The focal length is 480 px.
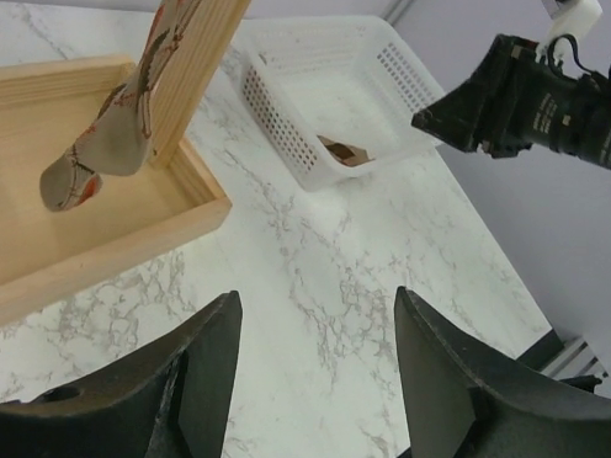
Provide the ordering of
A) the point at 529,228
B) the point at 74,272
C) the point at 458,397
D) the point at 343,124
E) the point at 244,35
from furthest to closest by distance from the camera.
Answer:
the point at 529,228 → the point at 343,124 → the point at 244,35 → the point at 74,272 → the point at 458,397

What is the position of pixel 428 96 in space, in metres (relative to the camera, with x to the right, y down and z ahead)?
(0.213, -0.230, 0.835)

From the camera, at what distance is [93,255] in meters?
0.448

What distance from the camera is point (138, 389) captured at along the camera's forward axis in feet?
0.247

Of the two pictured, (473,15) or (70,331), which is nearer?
(70,331)

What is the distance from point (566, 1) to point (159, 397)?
428 mm

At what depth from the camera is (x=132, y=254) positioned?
0.483 m

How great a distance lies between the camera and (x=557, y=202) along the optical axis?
32.72 inches

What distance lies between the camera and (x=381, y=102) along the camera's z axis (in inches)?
34.92

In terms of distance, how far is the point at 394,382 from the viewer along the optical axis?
602 millimetres

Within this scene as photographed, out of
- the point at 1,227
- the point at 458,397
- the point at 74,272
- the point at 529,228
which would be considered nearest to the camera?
the point at 458,397

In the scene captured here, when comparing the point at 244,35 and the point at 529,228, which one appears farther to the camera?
the point at 529,228

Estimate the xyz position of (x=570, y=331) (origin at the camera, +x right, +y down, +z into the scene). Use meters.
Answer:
(0.486, 0.188, 0.859)

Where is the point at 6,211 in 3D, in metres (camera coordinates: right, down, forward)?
(-0.292, -0.017, 0.477)

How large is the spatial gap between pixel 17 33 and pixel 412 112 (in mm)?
602

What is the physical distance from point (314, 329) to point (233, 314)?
17.98 inches

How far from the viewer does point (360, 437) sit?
21.31 inches

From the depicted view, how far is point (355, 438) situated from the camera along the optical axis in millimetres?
538

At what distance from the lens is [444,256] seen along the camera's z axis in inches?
30.31

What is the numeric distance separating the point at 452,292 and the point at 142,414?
71.8cm

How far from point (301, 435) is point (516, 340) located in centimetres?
42.4

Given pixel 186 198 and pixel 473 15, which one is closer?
pixel 186 198

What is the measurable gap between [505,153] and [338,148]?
357 millimetres
